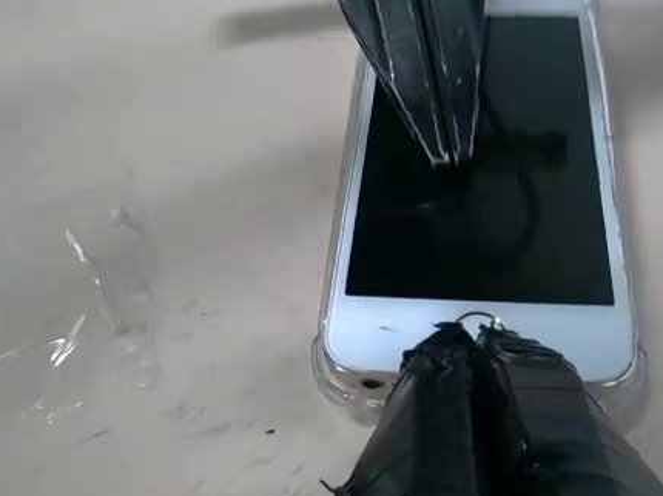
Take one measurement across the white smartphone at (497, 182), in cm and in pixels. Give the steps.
Real size ≈ 5.6 cm
Edges: (342, 189), (613, 177)
Apparent size = √((613 − 342)² + (189 − 177)²) = 271 px
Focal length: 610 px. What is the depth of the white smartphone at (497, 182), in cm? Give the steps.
Distance from the camera = focal length × real size ÷ apparent size = 610 × 5.6 ÷ 271 = 12.6 cm
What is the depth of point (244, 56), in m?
0.151
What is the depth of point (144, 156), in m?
0.139
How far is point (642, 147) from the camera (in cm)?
13.4
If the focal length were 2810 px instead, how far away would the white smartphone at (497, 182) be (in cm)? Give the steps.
Distance from the camera = focal length × real size ÷ apparent size = 2810 × 5.6 ÷ 271 = 58.1 cm
